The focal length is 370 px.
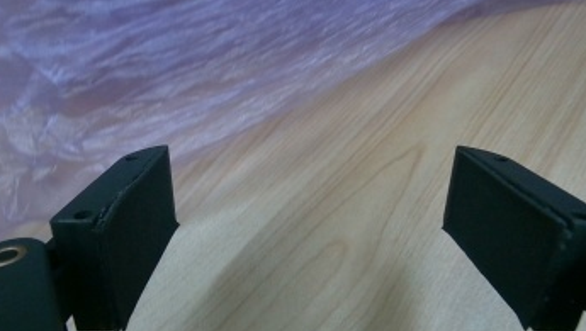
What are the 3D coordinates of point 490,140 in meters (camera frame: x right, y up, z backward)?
(0.077, 0.010, -0.146)

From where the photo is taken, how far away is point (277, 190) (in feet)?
0.444

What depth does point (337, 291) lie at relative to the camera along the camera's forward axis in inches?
4.64

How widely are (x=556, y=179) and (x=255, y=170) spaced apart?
0.362ft

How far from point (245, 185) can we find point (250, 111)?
0.035 metres

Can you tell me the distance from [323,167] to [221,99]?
54 millimetres

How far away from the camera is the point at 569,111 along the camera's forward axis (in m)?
0.152

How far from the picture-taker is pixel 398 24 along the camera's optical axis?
178 millimetres

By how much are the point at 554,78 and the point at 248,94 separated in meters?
0.132

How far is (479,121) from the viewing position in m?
0.150

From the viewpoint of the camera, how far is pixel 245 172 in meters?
0.139

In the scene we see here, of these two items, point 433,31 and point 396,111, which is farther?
point 433,31

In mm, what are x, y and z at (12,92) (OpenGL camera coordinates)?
(-118, 31, -150)

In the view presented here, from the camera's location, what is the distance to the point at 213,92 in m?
0.159

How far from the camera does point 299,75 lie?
0.163 meters

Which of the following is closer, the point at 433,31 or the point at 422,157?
the point at 422,157

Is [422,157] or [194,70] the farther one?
[194,70]

